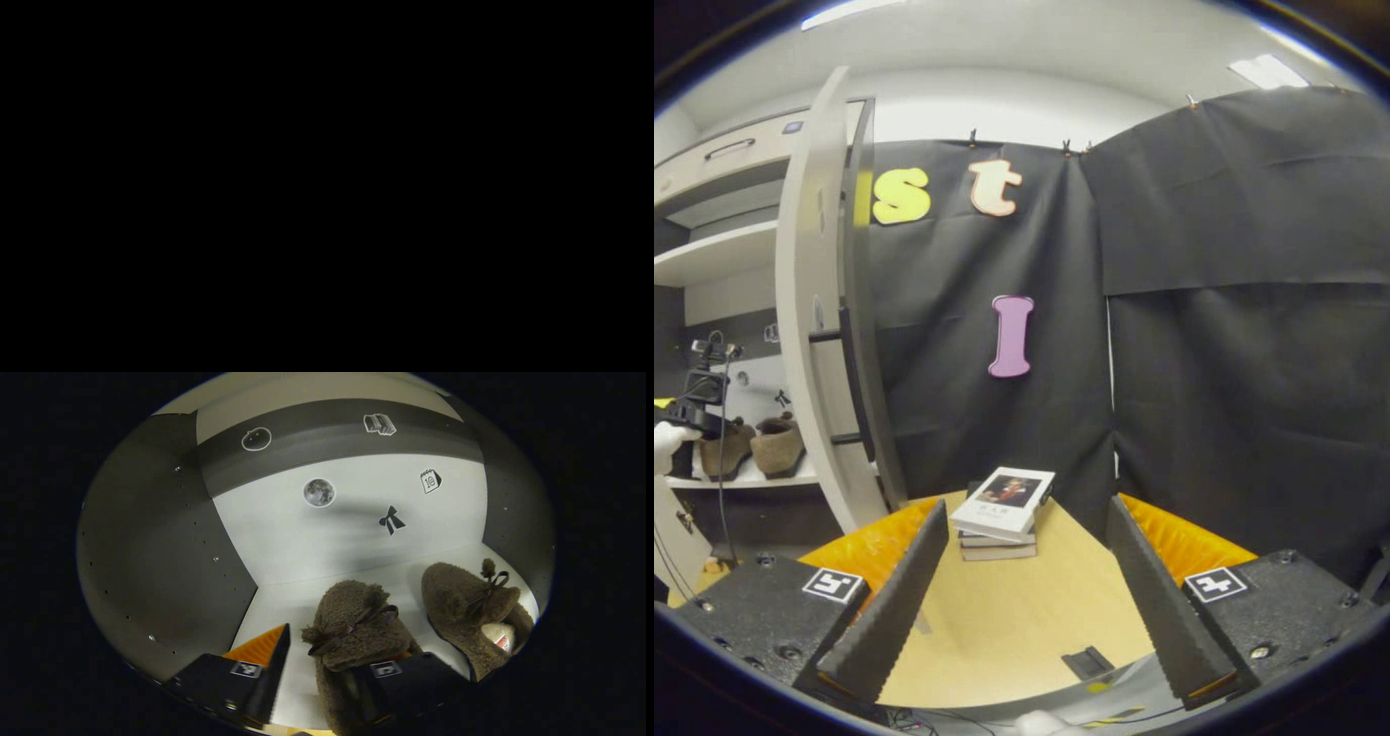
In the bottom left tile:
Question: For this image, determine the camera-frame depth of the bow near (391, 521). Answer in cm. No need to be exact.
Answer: Estimated at 24cm.

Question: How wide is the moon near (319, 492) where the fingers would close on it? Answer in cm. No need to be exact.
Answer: Around 4cm across.

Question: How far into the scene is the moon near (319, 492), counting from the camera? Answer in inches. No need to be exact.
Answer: Close to 8in.

